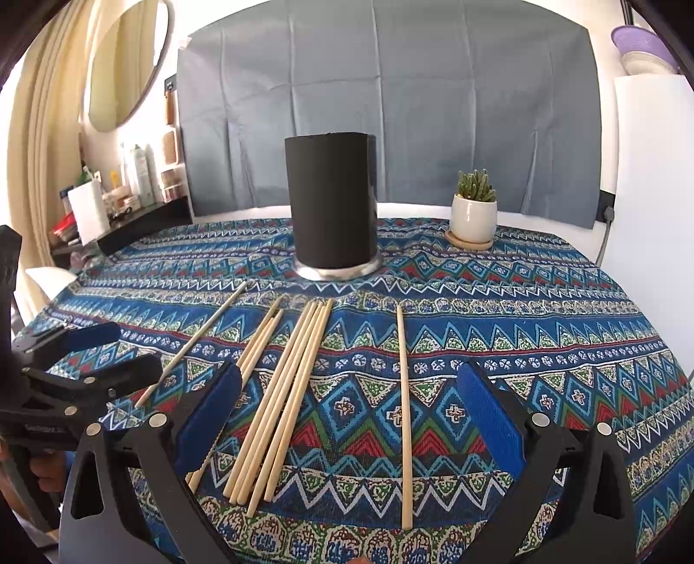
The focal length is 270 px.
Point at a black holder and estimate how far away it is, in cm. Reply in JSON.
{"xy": [331, 204], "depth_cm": 27.4}
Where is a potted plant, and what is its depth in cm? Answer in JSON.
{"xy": [472, 212], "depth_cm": 35.3}
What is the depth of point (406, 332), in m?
0.225
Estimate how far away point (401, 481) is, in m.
0.113
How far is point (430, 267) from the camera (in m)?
0.328
